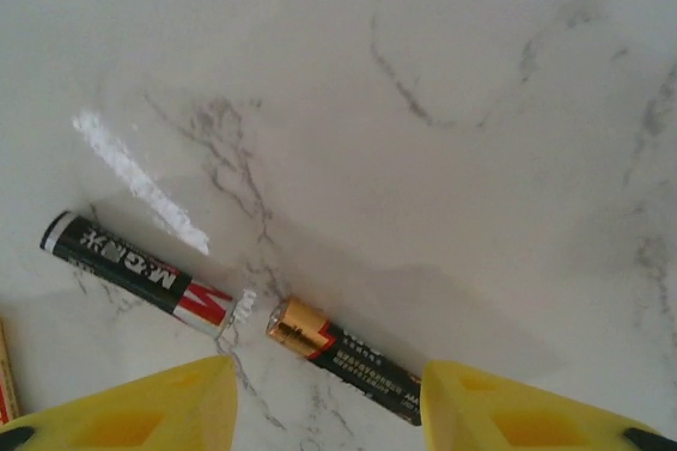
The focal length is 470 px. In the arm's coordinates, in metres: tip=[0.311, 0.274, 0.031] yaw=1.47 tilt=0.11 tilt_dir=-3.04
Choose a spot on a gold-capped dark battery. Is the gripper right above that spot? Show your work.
Gold-capped dark battery: pixel (345, 353)
Spot straight below the gripper: (330, 346)
Offset right in the image ≈ 0.002 m
Offset up in the image ≈ -0.003 m
Image right, in the arm's axes = (cos(yaw), sin(yaw)) = (cos(1.47), sin(1.47)) = (0.101, 0.995)
Image up, in the arm's axes = (-sin(yaw), cos(yaw)) = (-0.995, 0.101)
Move = offset right * image right + offset up * image up = 0.002 * (0.101, 0.995) + (-0.003) * (-0.995, 0.101) = (0.003, 0.002) m
New position = tip + move = (0.311, 0.274) + (0.003, 0.002) = (0.314, 0.276) m
Distance to move = sqrt(0.003^2 + 0.002^2) = 0.004 m
Lined up (within 0.02 m)? 0.004 < 0.02, so yes
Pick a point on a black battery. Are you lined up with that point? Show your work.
Black battery: pixel (141, 273)
Spot straight below the gripper: (330, 346)
Offset right in the image ≈ -0.040 m
Offset up in the image ≈ 0.017 m
Image right, in the arm's axes = (cos(yaw), sin(yaw)) = (cos(1.47), sin(1.47)) = (0.101, 0.995)
Image up, in the arm's axes = (-sin(yaw), cos(yaw)) = (-0.995, 0.101)
Move = offset right * image right + offset up * image up = -0.040 * (0.101, 0.995) + 0.017 * (-0.995, 0.101) = (-0.021, -0.038) m
New position = tip + move = (0.311, 0.274) + (-0.021, -0.038) = (0.290, 0.236) m
Distance to move = sqrt((-0.021)^2 + (-0.038)^2) = 0.043 m
Lined up (within 0.02 m)? 0.043 >= 0.02, so no
